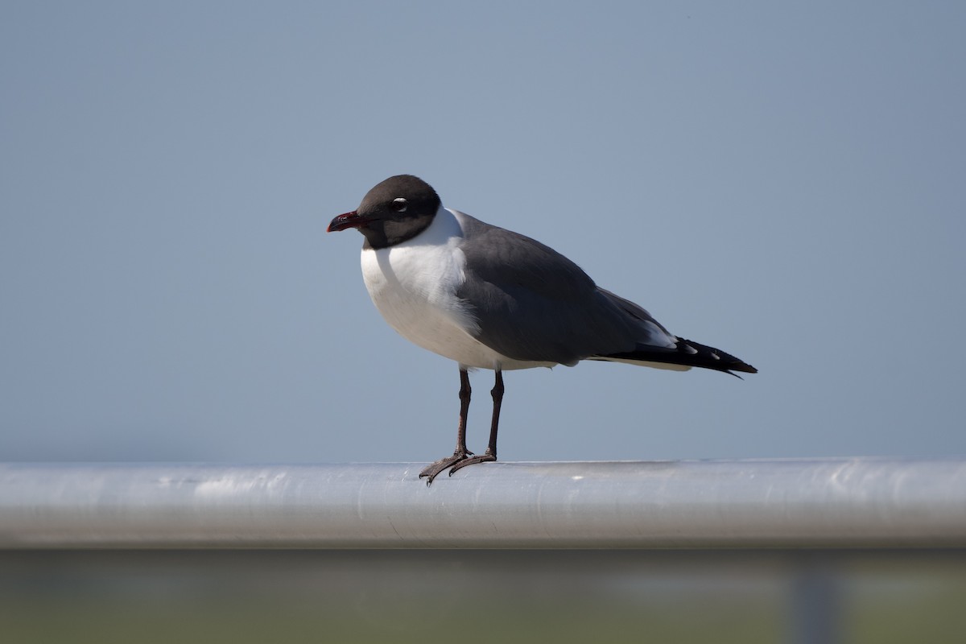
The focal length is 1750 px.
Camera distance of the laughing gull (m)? approx. 1.41 m
